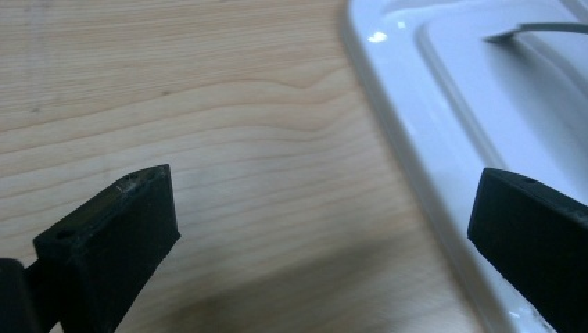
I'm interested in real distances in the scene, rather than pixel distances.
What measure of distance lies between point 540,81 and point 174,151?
0.653 feet

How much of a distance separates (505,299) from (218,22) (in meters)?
0.186

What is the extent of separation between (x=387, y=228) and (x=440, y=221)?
2.4cm

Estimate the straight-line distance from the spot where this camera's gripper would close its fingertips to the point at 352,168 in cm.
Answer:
2.8

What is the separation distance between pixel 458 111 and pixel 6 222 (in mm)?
202

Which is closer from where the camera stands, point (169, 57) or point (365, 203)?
point (365, 203)

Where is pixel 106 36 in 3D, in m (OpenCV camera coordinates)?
(-0.095, -0.066, 0.151)

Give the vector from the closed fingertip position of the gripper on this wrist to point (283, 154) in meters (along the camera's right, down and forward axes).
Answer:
(-0.014, -0.013, 0.021)

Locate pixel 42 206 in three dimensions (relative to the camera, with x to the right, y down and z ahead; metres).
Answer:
(-0.097, 0.015, 0.115)

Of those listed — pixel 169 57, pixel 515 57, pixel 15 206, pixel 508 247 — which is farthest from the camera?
pixel 515 57

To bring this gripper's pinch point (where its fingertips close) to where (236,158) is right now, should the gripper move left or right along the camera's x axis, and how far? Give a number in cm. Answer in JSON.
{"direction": "left", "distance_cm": 3.5}

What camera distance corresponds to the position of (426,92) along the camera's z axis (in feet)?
0.514

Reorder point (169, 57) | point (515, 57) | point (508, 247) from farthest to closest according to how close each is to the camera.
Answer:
point (515, 57) > point (169, 57) > point (508, 247)

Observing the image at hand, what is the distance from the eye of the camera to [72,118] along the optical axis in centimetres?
13.1

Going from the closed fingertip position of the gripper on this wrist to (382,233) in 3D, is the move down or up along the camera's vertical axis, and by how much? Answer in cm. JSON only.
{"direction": "down", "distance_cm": 2.0}

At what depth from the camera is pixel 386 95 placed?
15.1cm

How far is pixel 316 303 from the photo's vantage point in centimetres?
11.1

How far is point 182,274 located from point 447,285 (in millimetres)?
102

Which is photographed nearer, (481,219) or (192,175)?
(481,219)

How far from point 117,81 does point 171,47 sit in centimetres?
3.1

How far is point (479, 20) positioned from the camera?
18.5cm

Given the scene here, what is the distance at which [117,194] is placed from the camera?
6.7cm

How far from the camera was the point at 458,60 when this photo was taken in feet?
0.554

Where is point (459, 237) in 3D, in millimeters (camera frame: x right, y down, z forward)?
(70, 30, 126)

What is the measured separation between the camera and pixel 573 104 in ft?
0.537

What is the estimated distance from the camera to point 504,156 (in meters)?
0.146

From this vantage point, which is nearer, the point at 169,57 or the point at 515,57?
the point at 169,57
